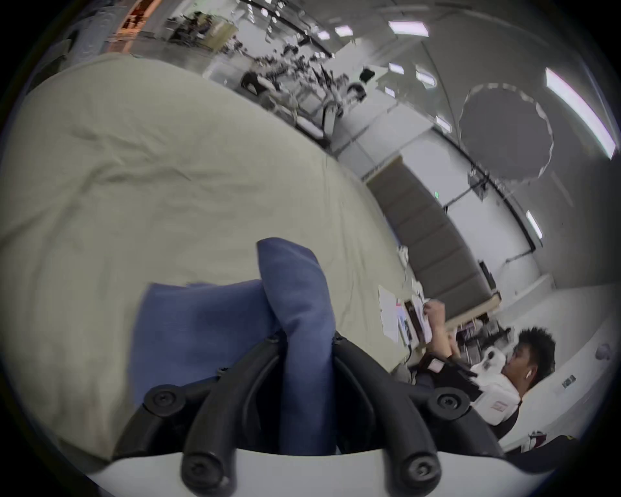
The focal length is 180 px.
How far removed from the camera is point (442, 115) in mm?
5527

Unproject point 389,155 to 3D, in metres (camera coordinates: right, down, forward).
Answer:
(1.222, -1.462, 2.456)

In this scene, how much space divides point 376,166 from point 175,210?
2976 mm

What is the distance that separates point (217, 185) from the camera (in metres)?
0.267

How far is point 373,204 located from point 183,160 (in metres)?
1.058

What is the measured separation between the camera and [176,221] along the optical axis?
186mm

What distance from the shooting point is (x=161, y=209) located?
17.5 centimetres

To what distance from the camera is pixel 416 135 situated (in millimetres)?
2138

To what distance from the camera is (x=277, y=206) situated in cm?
35.7

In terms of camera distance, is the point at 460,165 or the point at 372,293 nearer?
the point at 372,293

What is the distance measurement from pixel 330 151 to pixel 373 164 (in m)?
1.176

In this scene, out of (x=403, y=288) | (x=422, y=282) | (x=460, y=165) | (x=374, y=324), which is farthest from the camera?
(x=460, y=165)

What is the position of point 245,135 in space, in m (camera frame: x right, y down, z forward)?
(-0.184, -0.324, 0.435)

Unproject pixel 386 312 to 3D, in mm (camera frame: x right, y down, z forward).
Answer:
(202, 168, 448)

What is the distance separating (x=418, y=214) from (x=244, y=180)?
3.318ft

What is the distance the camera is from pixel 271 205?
0.344 m

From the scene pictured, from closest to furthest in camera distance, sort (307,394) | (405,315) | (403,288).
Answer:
(307,394), (405,315), (403,288)

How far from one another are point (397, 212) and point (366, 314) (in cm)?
90.3

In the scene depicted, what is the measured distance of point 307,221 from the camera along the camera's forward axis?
411 millimetres

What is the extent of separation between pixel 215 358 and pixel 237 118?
2.089 ft

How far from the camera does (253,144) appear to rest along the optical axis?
0.436 meters

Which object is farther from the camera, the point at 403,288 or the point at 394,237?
the point at 394,237
